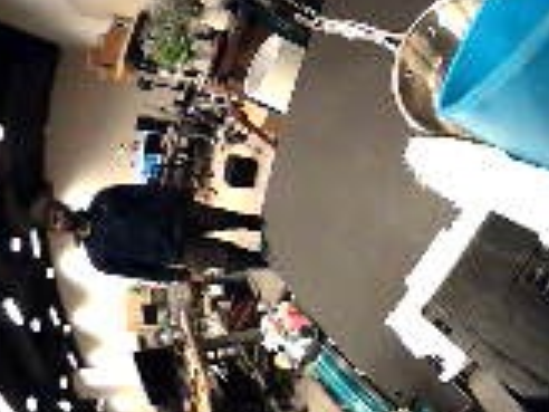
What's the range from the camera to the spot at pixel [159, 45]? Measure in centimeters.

Looks like 118.9 cm.

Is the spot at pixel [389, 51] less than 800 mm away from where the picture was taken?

yes

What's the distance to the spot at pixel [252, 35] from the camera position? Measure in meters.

I'd say 1.266 m.

